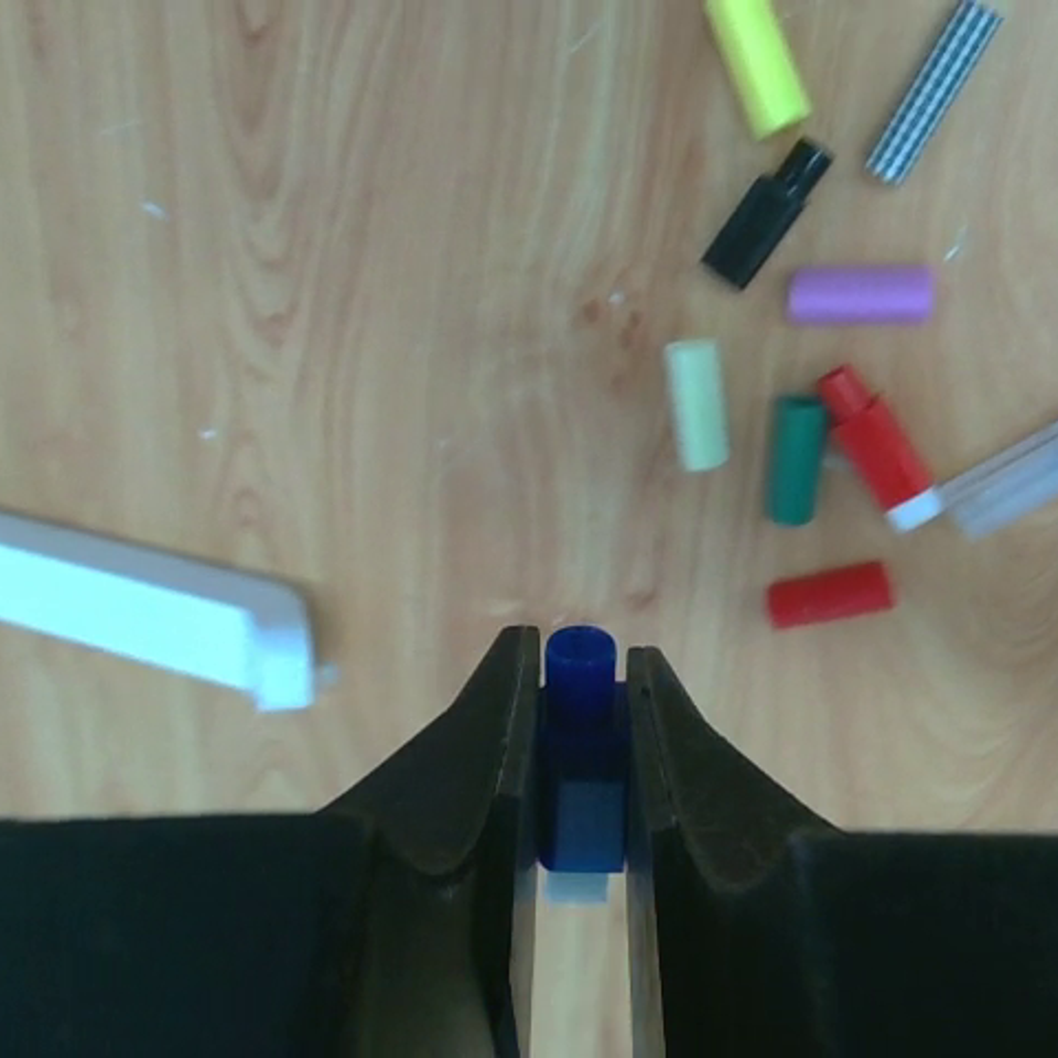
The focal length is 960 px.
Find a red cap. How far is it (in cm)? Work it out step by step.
Pixel: (840, 594)
Edges: (767, 609), (888, 583)
Size in the image = sqrt((888 - 767)^2 + (609 - 583)^2) = 124 px
Physical size: about 3.0 cm
Depth = focal length * physical size / size in the image = 960 * 3.0 / 124 = 23.2 cm
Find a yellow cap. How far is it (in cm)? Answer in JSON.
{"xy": [761, 78], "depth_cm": 19.7}
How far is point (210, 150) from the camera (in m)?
0.251
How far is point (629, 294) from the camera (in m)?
0.231
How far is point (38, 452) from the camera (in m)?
0.309
